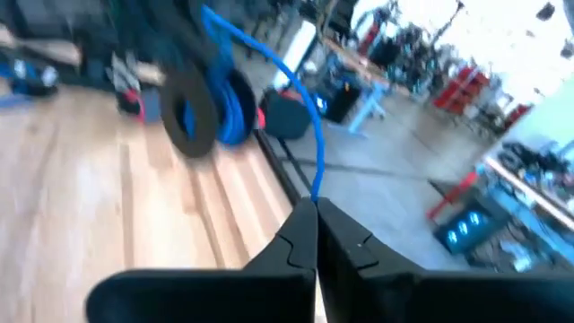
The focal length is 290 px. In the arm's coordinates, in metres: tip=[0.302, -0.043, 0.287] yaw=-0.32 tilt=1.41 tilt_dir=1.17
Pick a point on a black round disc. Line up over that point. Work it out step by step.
Black round disc: pixel (191, 114)
Spot straight below the gripper: below the image
Offset right in the image ≈ -0.067 m
Offset up in the image ≈ 0.111 m
Image right, in the arm's axes = (cos(yaw), sin(yaw)) = (cos(-0.32), sin(-0.32)) = (0.949, -0.315)
Image up, in the arm's axes = (-sin(yaw), cos(yaw)) = (0.315, 0.949)
Move = offset right × image right + offset up × image up = -0.067 × (0.949, -0.315) + 0.111 × (0.315, 0.949) = (-0.029, 0.126) m
Target = tip + move = (0.302, -0.043) + (-0.029, 0.126) = (0.273, 0.083) m
Length of the move = √((-0.029)² + 0.126²) = 0.129 m
Lined up before moving (within 0.02 m)? 0.129 ≥ 0.02, so no
